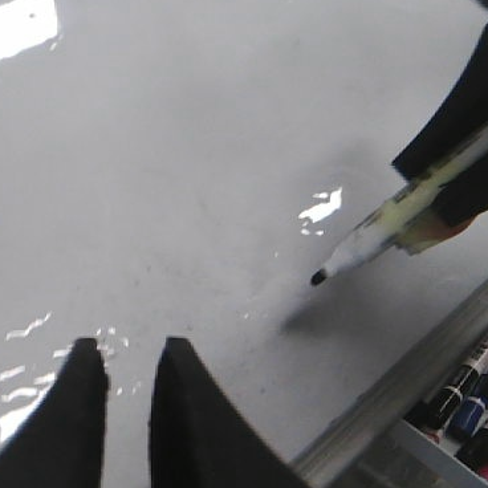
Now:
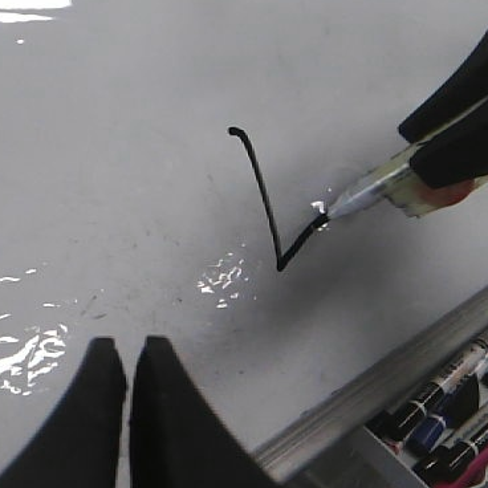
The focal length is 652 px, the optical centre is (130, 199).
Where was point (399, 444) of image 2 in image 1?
[439, 432]
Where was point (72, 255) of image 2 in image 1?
[76, 301]
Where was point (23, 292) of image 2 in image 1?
[32, 344]
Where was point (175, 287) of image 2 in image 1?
[184, 316]
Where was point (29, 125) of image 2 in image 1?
[18, 180]
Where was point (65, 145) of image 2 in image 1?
[56, 193]
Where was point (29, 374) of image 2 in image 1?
hidden
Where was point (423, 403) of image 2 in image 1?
[458, 388]
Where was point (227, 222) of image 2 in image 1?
[227, 243]
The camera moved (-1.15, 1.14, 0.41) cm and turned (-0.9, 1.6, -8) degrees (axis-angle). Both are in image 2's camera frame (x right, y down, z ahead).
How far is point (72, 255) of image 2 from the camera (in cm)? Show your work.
In image 1: (76, 301)
Lens distortion: small
Corrected for the turn = (76, 301) rotated by (0.9, -1.6, 8) degrees = (45, 281)
Disparity in x = 45 - 72 = -27 px
Pixels from centre = 45 - 130 = -85 px
Depth = (focal length * move right - pixels from centre * move ahead) / disparity = (652 * (-1.15) - (-85) * 0.41) / (-27) = (-749.8 - (-34.85)) / (-27) = -714.95 / (-27) = 26.5 cm
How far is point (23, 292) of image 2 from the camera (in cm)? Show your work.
In image 1: (32, 344)
Lens distortion: small
Corrected for the turn = (32, 344) rotated by (0.9, -1.6, 8) degrees = (-5, 318)
Disparity in x = -5 - 23 = -28 px
Pixels from centre = -5 - 130 = -135 px
Depth = (focal length * move right - pixels from centre * move ahead) / disparity = (652 * (-1.15) - (-135) * 0.41) / (-28) = (-749.8 - (-55.35)) / (-28) = -694.45 / (-28) = 24.8 cm
